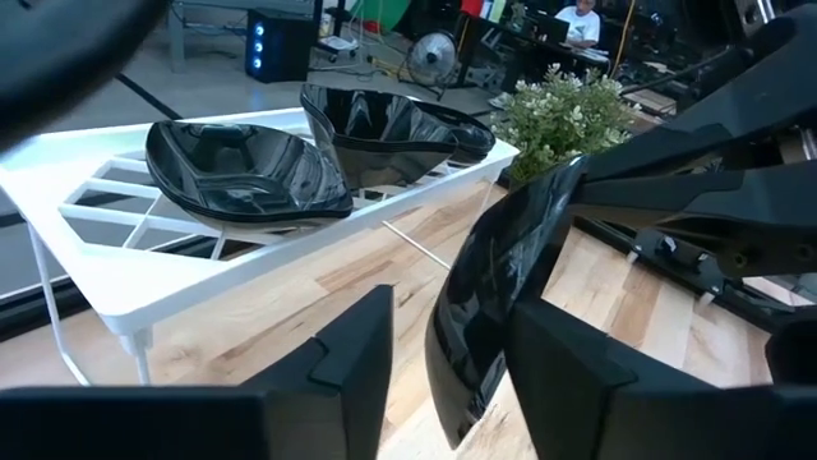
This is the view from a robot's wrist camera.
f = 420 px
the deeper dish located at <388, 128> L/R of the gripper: Left
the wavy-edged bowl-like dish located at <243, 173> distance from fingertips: 16 centimetres
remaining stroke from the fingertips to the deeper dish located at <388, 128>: 24 centimetres
